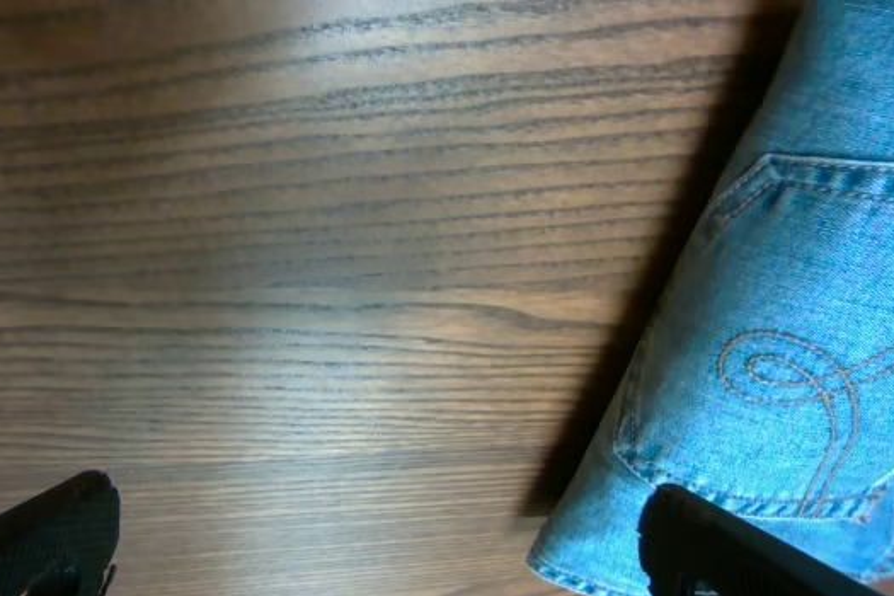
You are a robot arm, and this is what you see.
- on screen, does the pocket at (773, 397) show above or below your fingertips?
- In the shot, the pocket at (773, 397) is above the fingertips.
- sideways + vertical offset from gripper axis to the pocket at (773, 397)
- You'd move 5.0 inches right and 1.3 inches down.
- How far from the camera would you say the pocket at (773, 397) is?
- The pocket at (773, 397) sits about 7.0 inches away.
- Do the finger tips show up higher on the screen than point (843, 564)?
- Yes.
